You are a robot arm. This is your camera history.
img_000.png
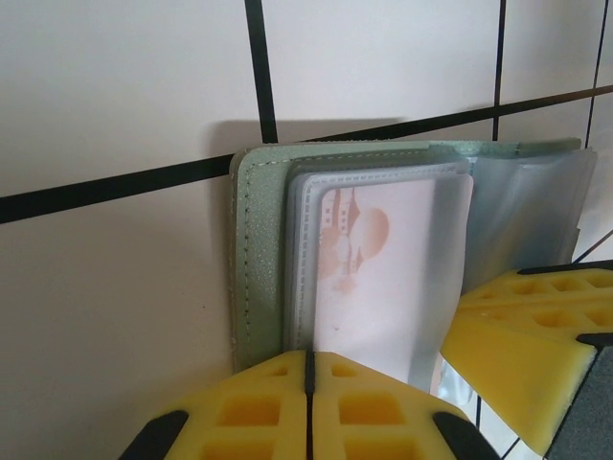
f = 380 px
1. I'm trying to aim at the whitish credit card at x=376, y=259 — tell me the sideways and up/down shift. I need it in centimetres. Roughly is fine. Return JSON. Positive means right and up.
{"right_cm": 2, "up_cm": 2}
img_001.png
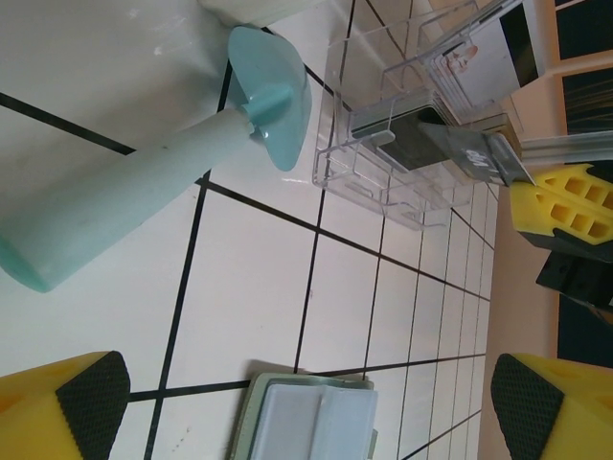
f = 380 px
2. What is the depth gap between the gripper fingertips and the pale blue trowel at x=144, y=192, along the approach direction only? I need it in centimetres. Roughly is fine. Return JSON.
{"answer_cm": 6}
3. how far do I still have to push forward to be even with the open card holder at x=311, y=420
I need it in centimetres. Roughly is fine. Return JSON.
{"answer_cm": 10}
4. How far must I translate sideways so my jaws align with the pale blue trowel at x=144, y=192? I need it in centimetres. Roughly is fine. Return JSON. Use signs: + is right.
{"right_cm": -6}
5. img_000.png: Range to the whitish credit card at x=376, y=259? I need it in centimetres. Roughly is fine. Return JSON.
{"answer_cm": 10}
